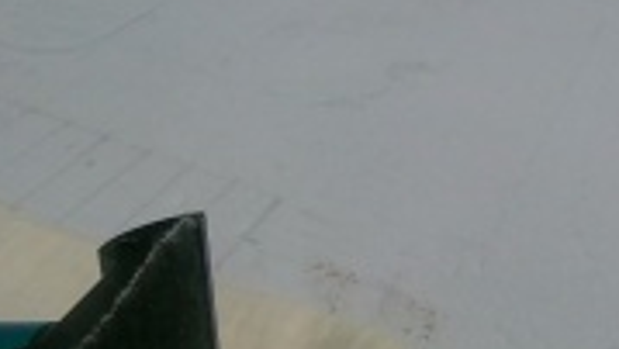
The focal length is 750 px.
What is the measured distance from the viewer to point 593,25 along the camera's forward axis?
387 millimetres

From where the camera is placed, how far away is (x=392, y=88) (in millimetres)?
337

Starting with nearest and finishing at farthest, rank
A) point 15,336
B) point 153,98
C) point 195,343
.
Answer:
1. point 15,336
2. point 195,343
3. point 153,98

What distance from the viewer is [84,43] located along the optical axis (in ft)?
1.211

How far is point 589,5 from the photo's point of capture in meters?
0.406

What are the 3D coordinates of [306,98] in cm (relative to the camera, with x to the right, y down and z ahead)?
(0.0, -3.2, 33.0)

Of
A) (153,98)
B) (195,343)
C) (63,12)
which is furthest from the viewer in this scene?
(63,12)

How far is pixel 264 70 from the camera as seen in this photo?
34.9 centimetres

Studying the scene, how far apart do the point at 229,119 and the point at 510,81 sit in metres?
0.129

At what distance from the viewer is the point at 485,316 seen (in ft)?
0.752

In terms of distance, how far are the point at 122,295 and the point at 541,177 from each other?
0.751ft

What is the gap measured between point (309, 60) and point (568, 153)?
128 millimetres

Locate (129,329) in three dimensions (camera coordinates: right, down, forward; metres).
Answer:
(-0.019, 0.017, 0.085)

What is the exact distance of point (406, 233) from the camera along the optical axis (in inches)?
10.27

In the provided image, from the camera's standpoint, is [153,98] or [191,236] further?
[153,98]

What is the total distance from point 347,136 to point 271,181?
41 mm

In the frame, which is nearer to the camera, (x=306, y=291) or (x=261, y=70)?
(x=306, y=291)

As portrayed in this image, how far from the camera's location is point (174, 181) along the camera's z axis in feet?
0.938

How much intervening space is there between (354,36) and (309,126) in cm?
8.1

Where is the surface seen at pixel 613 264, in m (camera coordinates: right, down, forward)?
(0.105, 0.031, 0.246)

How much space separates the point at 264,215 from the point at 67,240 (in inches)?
2.62

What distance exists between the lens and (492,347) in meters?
0.220

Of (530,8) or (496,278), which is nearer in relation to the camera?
(496,278)
